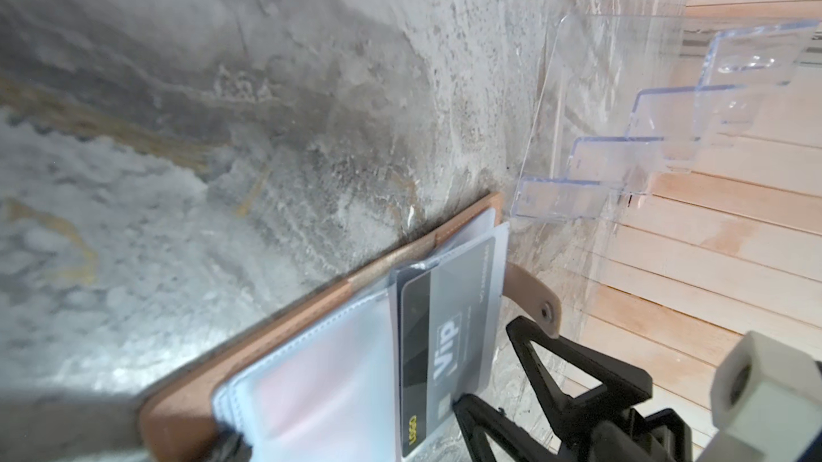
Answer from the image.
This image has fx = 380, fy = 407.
Input: How much space is there between your fingertips and the black VIP credit card seen at (446, 296)? Reply in plain English.
Output: My estimate: 70 mm.
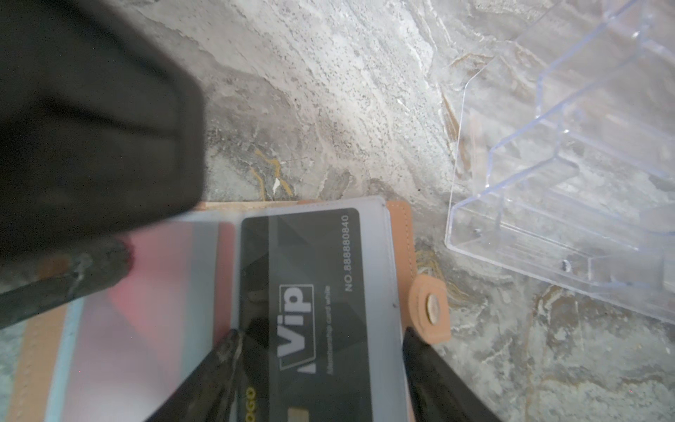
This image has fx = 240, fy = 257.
Input: How much space is there between your fingertips and the black credit card seen at (301, 292)? Reply in plain English.
Output: My estimate: 21 mm.
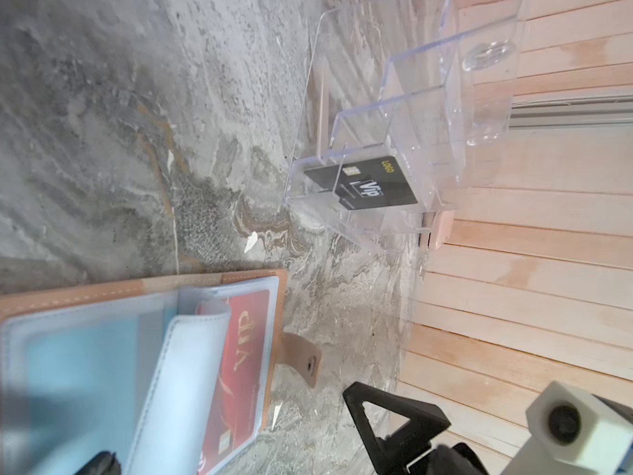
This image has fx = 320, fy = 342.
Input: How much space is there between your fingertips and the black card seen at (373, 184)? Reply in plain English.
Output: My estimate: 167 mm.
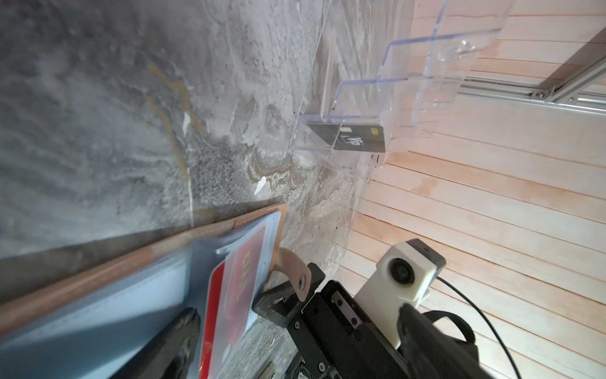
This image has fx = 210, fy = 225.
Input: How much space is there between your fingertips and the black credit card seen at (360, 135)? Reply in plain English.
Output: My estimate: 124 mm.
